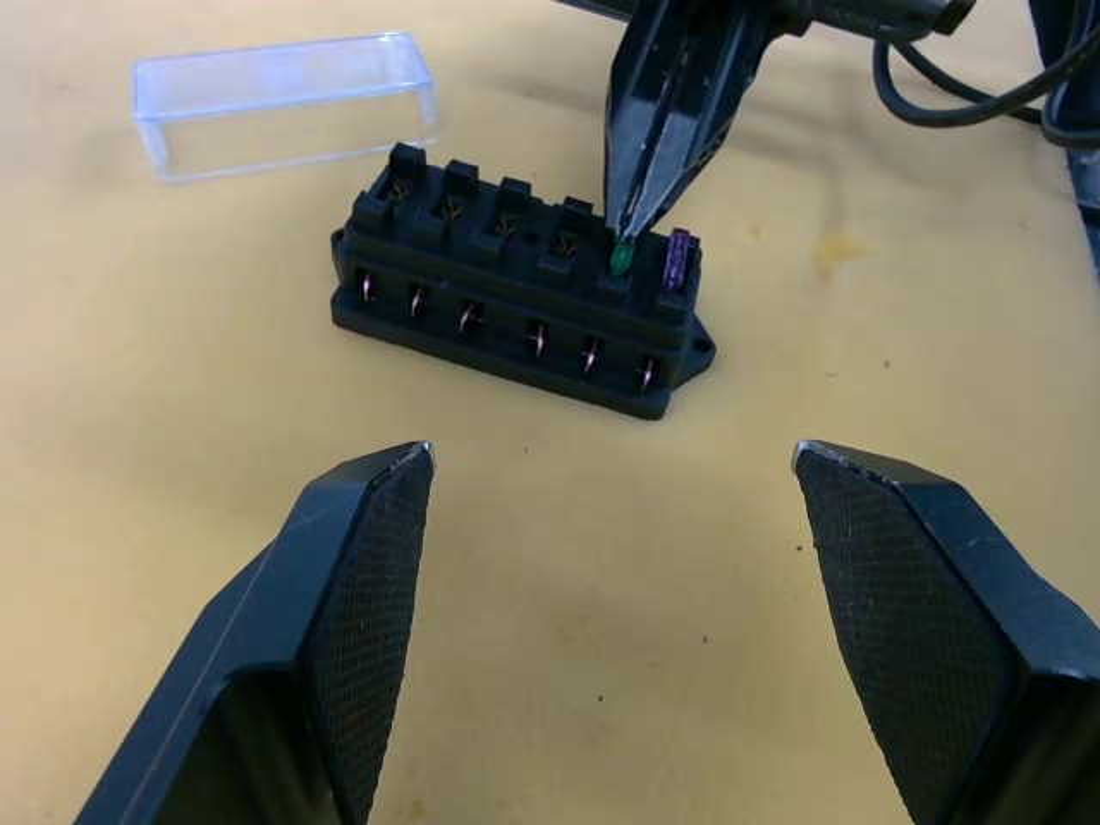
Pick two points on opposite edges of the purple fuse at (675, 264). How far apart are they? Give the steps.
Real size: about 1.5 cm
Edges: (672, 291), (679, 231)
Size in pixels = sqrt((679 - 672)^2 + (291 - 231)^2) = 60 px
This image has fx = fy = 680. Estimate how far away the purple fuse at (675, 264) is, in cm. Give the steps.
Depth = focal length * real size / size in pixels = 680 * 1.5 / 60 = 17.0 cm
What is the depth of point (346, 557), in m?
0.066
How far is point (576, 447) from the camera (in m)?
0.179
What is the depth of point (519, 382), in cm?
18.6
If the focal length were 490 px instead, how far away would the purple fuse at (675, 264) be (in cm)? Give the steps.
Depth = focal length * real size / size in pixels = 490 * 1.5 / 60 = 12.2 cm
